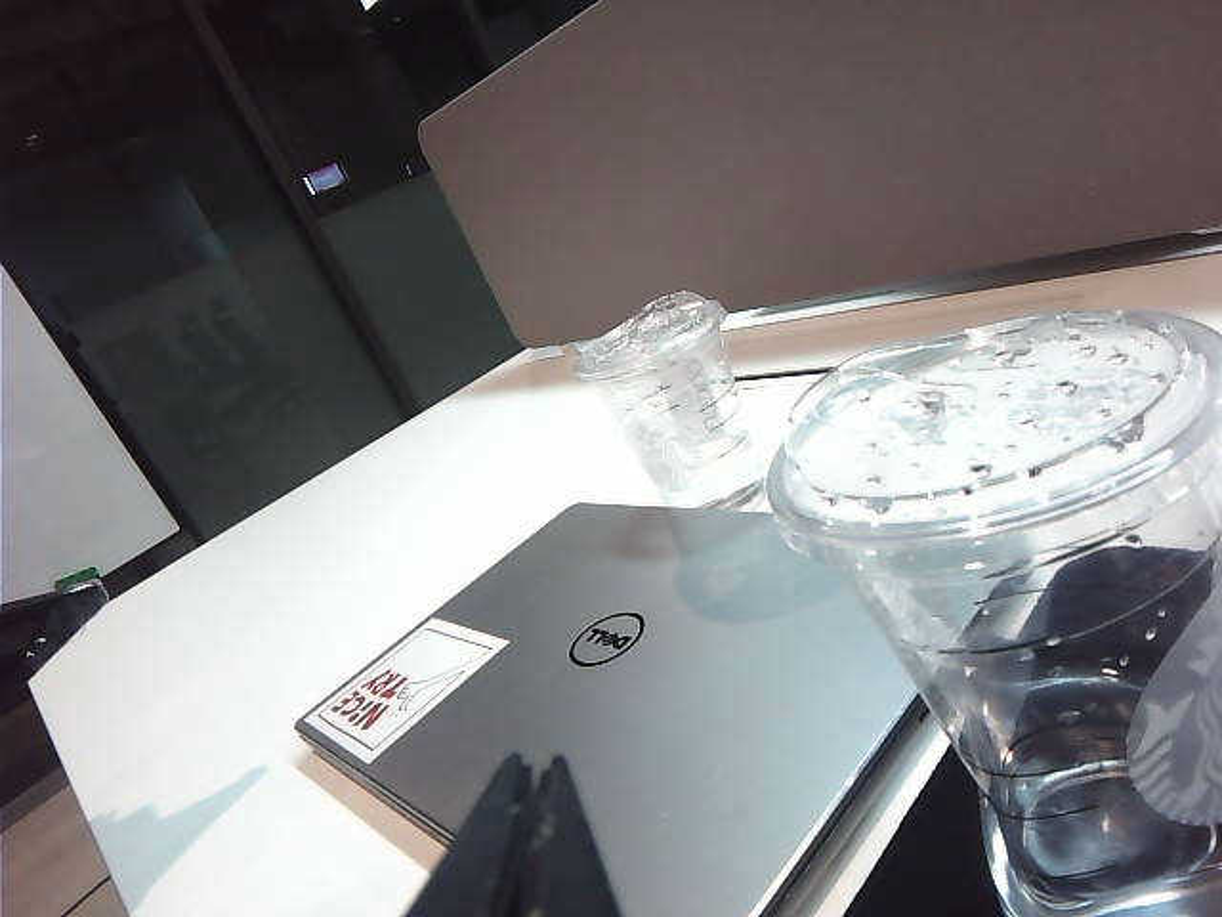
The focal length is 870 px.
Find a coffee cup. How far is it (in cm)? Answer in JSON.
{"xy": [1032, 572], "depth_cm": 15.5}
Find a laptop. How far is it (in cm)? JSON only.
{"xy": [726, 671], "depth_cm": 35.8}
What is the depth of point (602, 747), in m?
0.349
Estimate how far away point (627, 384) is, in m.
0.491
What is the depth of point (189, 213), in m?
3.071
